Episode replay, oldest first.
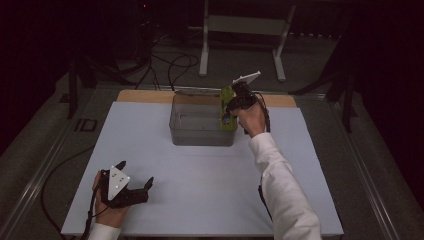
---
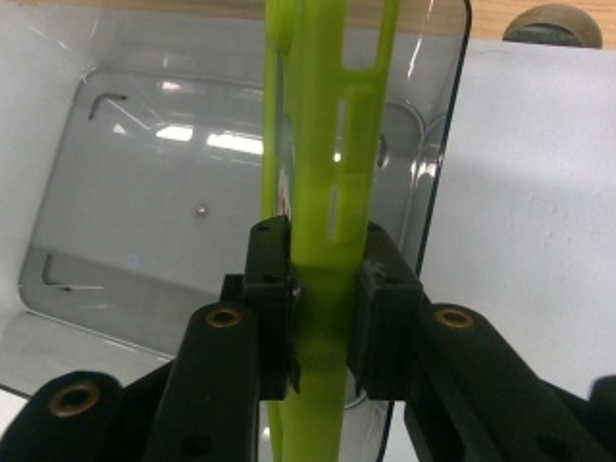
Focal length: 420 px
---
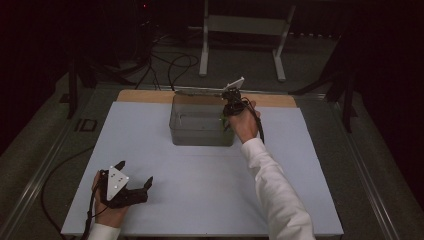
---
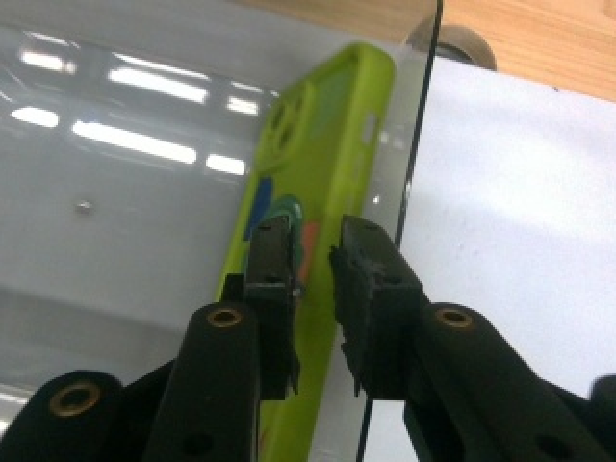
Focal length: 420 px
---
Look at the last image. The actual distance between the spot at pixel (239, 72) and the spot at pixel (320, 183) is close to 11 cm.
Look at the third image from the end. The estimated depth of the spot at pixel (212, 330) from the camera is 7 cm.
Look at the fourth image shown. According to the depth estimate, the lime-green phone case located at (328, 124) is 14 cm from the camera.
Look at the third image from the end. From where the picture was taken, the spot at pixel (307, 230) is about 8 cm away.
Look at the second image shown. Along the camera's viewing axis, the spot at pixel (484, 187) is 22 cm out.
